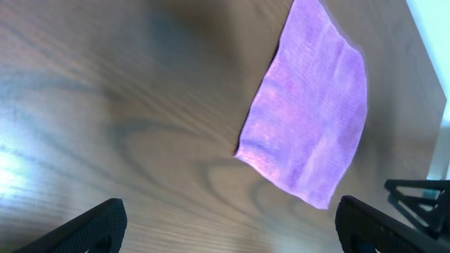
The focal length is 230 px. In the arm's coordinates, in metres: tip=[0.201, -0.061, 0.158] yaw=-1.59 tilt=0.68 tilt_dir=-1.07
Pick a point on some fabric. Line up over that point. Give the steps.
Fabric: pixel (300, 135)
Where the gripper would land: (128, 139)
Offset right in the image ~ 0.272 m
Offset up in the image ~ -0.021 m
Image right, in the arm's axes = (cos(yaw), sin(yaw)) = (cos(-1.59), sin(-1.59)) = (-0.019, -1.000)
Image up, in the arm's axes = (-sin(yaw), cos(yaw)) = (1.000, -0.019)
Move = offset right * image right + offset up * image up = 0.272 * (-0.019, -1.000) + (-0.021) * (1.000, -0.019) = (-0.026, -0.272) m
Target = tip + move = (0.201, -0.061) + (-0.026, -0.272) = (0.175, -0.333) m
Length of the move = sqrt((-0.026)**2 + (-0.272)**2) = 0.273 m
Lined up before moving (within 0.02 m)? 0.273 >= 0.02, so no
